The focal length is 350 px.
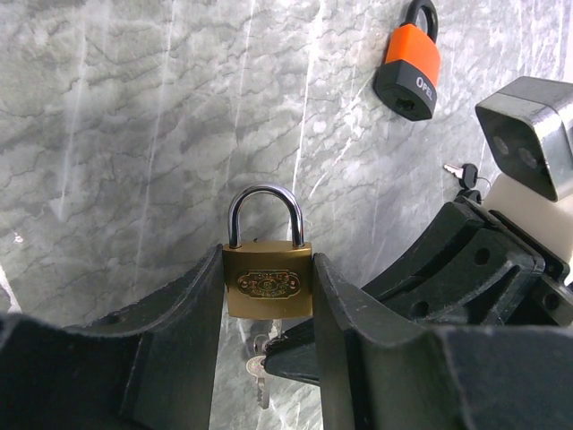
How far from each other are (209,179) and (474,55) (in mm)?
262

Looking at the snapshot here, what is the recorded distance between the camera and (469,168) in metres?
0.309

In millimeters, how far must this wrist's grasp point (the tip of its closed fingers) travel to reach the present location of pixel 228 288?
22

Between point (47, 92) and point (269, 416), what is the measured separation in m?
0.196

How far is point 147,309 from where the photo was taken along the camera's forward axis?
3.28 inches

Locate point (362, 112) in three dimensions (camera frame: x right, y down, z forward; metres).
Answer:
(0.047, -0.064, 0.214)

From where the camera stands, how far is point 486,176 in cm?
34.6

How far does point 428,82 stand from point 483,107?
0.225ft

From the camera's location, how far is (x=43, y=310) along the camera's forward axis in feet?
0.408

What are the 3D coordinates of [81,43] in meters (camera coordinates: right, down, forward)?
(-0.070, -0.059, 0.118)

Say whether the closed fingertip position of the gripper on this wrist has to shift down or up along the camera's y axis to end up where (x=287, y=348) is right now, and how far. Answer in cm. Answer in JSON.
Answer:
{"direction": "down", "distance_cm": 4.5}

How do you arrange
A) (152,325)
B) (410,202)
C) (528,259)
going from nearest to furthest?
(152,325), (528,259), (410,202)

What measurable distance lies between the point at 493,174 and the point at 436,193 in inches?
4.56

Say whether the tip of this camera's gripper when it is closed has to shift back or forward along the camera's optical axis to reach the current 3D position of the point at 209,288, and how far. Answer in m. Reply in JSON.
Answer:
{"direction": "back", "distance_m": 0.040}

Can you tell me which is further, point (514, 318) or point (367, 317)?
point (514, 318)

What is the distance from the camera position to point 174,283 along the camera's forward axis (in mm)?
103

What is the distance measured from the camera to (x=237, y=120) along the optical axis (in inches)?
6.35

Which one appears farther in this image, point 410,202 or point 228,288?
point 410,202

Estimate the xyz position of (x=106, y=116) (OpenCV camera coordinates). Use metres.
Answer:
(-0.065, -0.037, 0.127)

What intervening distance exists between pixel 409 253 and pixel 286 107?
9.6 centimetres

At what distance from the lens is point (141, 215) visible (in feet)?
0.462

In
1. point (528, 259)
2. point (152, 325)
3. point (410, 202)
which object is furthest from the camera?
point (410, 202)

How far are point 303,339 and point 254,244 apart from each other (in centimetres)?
5.5

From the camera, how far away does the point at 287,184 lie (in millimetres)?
186

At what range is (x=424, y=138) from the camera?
0.262 m

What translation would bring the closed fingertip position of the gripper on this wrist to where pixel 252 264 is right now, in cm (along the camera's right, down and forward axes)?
(-0.8, 0.2, -0.7)

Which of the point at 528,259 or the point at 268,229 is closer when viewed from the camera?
the point at 528,259
